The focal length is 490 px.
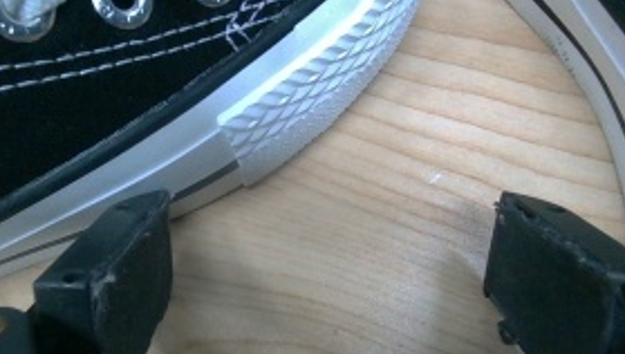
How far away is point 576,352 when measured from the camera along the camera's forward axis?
0.234 feet

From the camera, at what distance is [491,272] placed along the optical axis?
96 millimetres

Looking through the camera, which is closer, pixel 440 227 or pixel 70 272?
pixel 70 272

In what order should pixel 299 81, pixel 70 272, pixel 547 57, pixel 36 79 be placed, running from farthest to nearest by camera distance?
1. pixel 547 57
2. pixel 299 81
3. pixel 36 79
4. pixel 70 272

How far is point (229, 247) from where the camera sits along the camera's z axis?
0.416 feet

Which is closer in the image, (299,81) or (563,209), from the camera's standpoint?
(563,209)

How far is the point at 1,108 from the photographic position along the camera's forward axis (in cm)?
8.4

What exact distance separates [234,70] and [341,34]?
0.085ft

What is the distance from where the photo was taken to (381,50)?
12.7 centimetres

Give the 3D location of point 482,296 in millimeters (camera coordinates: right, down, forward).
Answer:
(41, 29, 118)

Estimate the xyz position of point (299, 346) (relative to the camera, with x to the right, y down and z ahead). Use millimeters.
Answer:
(-3, 41, 116)

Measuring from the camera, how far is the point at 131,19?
93 mm

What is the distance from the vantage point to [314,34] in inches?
4.37

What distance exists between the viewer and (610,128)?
12.7 centimetres

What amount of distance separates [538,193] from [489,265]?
2.8 cm

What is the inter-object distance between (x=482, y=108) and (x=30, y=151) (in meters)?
0.110

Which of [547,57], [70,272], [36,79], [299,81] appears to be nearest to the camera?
[70,272]

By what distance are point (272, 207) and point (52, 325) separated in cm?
7.2

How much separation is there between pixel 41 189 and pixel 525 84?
126 mm

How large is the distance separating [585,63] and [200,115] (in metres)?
0.098

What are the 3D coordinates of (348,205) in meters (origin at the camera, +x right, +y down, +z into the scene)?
(0.009, 0.007, 0.121)

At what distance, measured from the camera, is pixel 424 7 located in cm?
15.5
